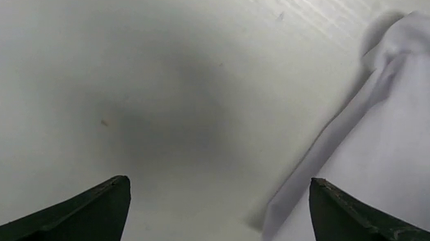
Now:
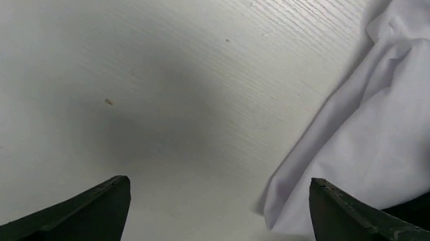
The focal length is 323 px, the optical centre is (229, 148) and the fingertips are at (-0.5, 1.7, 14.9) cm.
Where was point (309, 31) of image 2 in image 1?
[306, 56]
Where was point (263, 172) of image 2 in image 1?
[266, 188]
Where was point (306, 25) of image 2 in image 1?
[302, 49]
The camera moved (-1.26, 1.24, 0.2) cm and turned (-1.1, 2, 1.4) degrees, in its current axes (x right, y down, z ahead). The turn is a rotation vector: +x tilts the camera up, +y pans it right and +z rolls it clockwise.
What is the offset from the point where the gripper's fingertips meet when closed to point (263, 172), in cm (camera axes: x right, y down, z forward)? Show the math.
Match in image 1: (266, 188)
Lens distortion: small
With the camera's turn undone = (266, 188) rotated by (1.1, -2, -1.4) degrees = (255, 181)
Shift in y = 181 - 172 = 9 px, too small to triangulate
Depth by eye ≈ 28.4 cm
Right of the camera = (x - centre x) × depth / focal length = (263 - 229) × 28.4 / 323 = 3.0 cm
Down from the camera = (y - centre y) × depth / focal length = (172 - 148) × 28.4 / 323 = 2.1 cm
From the fingertips = (right, down, depth) - fingertips = (3.0, 2.1, 28.4) - (-0.5, 1.7, 14.9) = (3.5, 0.4, 13.5) cm
Between the fingers? no
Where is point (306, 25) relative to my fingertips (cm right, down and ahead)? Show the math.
Match in image 1: (302, 49)
Lens distortion: small
With the camera's turn undone = (302, 49) rotated by (1.1, -2, -1.4) degrees = (288, 41)
Shift in x = 288 - 306 = -18 px
Pixels from centre = 288 - 229 = 59 px
Depth = (focal length × move right - pixels from centre × move ahead) / shift = (323 × (-1.26) - 59 × 0.2) / (-18) = (-406.98 - 11.8) / (-18) = -418.78 / (-18) = 23.3 cm
Right of the camera = (x - centre x) × depth / focal length = (306 - 229) × 23.3 / 323 = 5.6 cm
Down from the camera = (y - centre y) × depth / focal length = (25 - 148) × 23.3 / 323 = -8.9 cm
From the fingertips = (right, down, depth) - fingertips = (5.6, -8.9, 23.3) - (-0.5, 1.7, 14.9) = (6.1, -10.6, 8.4) cm
Between the fingers? no
